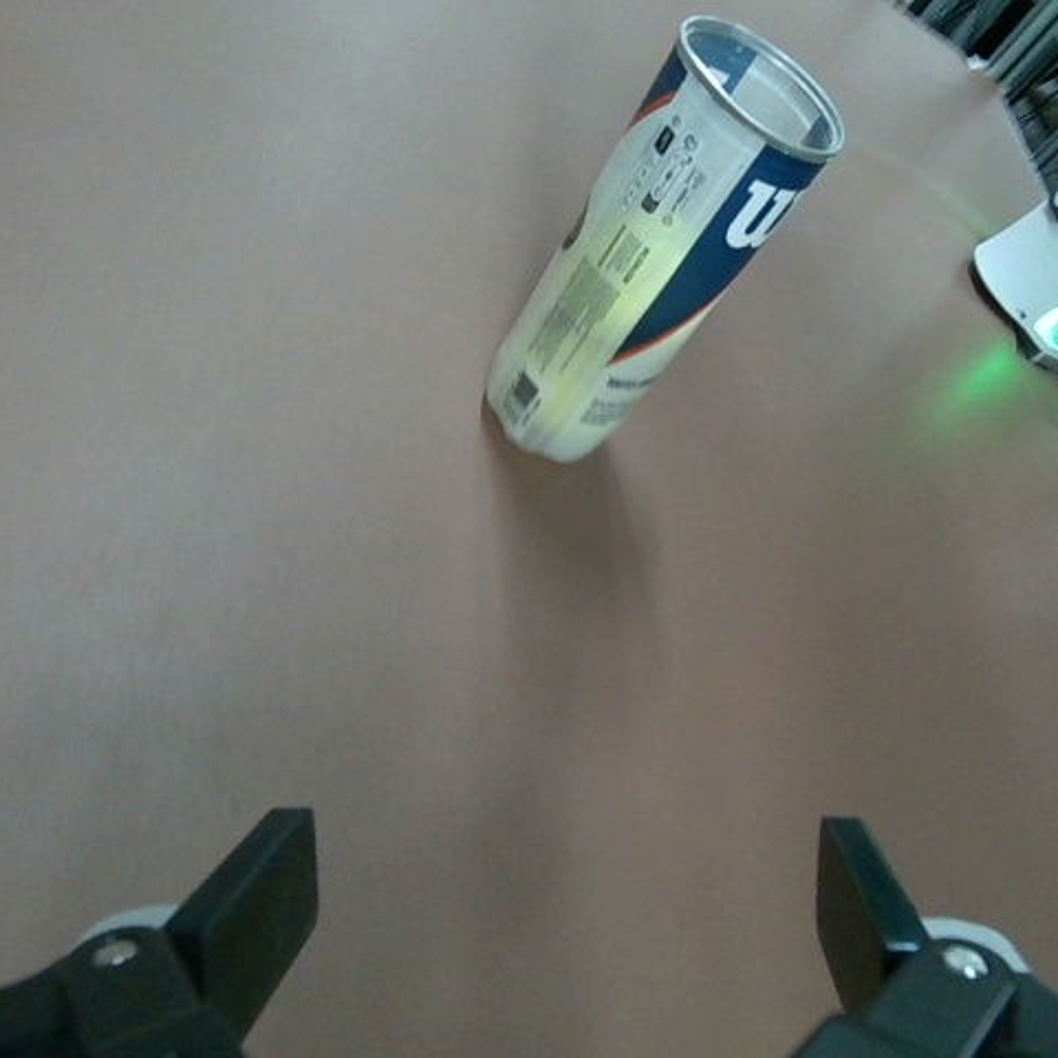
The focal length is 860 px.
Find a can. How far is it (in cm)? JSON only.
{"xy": [735, 131], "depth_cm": 30.6}
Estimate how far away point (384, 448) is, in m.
0.412
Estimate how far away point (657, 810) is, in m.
0.385
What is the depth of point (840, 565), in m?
0.539
